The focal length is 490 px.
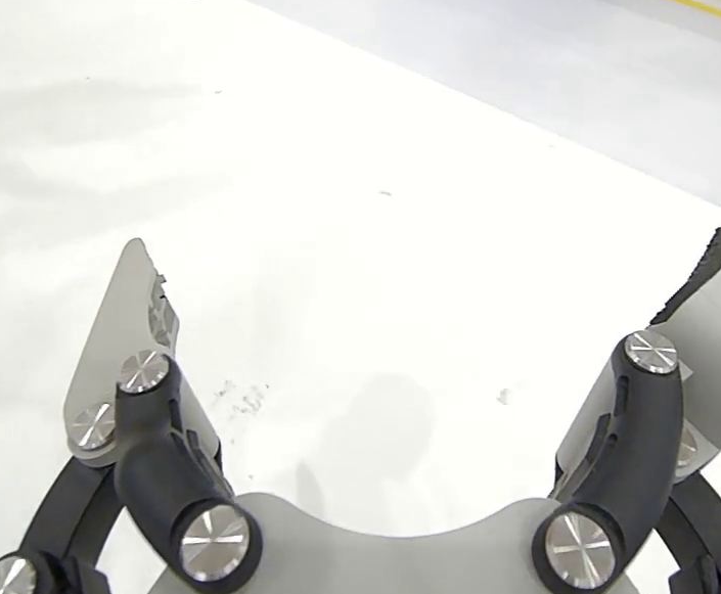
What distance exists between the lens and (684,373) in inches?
3.06

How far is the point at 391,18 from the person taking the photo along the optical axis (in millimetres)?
1631

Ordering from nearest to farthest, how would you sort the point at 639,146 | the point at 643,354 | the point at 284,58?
the point at 643,354 → the point at 284,58 → the point at 639,146

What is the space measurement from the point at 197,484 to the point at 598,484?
56 millimetres

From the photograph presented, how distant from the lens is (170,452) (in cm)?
8.3

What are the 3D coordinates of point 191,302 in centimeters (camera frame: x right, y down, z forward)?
(-9.6, 0.2, 29.5)

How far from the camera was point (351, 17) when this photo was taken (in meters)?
1.618

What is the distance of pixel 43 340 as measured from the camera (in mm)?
282

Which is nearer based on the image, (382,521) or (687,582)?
(687,582)

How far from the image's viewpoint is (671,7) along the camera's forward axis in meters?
1.800

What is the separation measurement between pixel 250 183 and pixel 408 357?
16.5cm

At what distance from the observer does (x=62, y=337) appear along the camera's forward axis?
0.282 metres

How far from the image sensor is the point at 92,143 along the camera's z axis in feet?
1.196

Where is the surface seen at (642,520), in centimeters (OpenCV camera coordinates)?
(3.6, 2.9, 6.5)

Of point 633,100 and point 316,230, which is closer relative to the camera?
point 316,230

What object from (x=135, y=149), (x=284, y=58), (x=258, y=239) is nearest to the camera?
(x=258, y=239)

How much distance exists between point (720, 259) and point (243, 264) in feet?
0.866

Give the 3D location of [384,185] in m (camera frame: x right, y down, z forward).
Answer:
(0.011, -0.077, 0.348)

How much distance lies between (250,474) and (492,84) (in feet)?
4.857

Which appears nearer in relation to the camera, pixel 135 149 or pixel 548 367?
pixel 548 367

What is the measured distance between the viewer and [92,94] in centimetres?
39.4

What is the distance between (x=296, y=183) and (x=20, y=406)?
0.620 feet

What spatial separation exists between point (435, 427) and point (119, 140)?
296 mm
